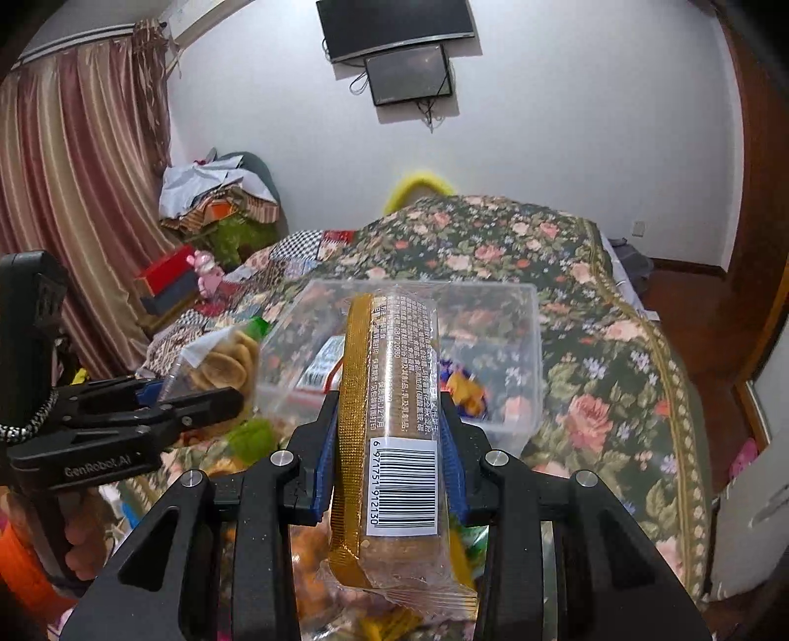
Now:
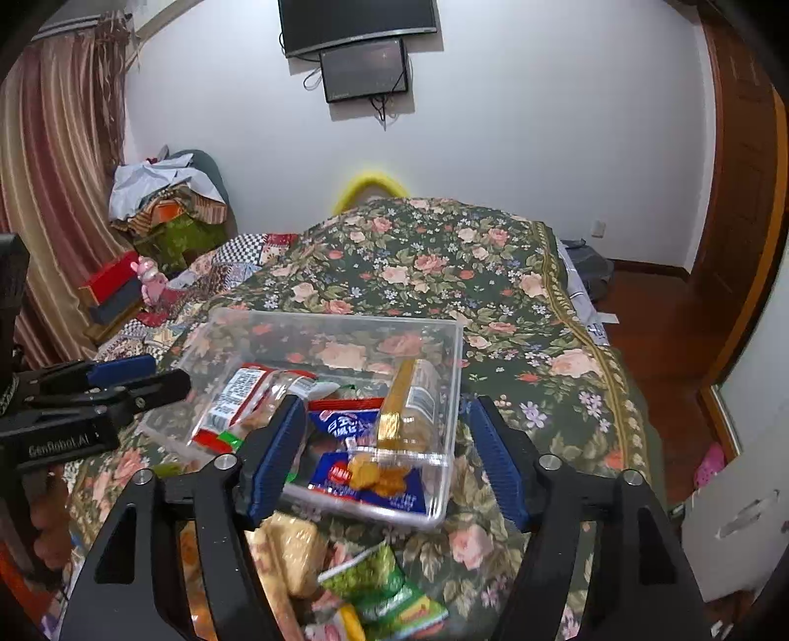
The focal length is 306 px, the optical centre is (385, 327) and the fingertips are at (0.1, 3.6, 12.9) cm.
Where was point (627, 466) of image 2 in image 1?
[673, 414]
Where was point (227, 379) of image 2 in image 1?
[316, 346]
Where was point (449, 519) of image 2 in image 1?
[531, 457]
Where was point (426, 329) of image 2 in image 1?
[504, 296]
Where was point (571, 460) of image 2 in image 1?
[627, 407]
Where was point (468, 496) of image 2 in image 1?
[544, 437]
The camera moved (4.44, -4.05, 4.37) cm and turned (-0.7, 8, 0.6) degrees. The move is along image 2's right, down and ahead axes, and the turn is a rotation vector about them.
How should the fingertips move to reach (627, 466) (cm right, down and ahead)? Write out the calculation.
Match in image 1: (673, 414)
Lens distortion: too large to triangulate
Depth by eye ~ 18.1 cm
Right of the camera ~ 21.0 cm
Down from the camera ~ 12.0 cm
Offset = (right, down, depth) - fingertips = (21.0, 12.0, 18.1) - (0.1, 3.6, 12.9) = (20.9, 8.4, 5.2) cm
Between the fingers? no
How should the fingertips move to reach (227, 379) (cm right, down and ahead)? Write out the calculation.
Match in image 1: (316, 346)
Lens distortion: too large to triangulate
Depth by eye ~ 30.7 cm
Right of the camera ~ -17.8 cm
Down from the camera ~ 5.9 cm
Offset = (right, down, depth) - fingertips = (-17.8, 5.9, 30.7) - (0.1, 3.6, 12.9) = (-17.9, 2.3, 17.8) cm
Between the fingers? no
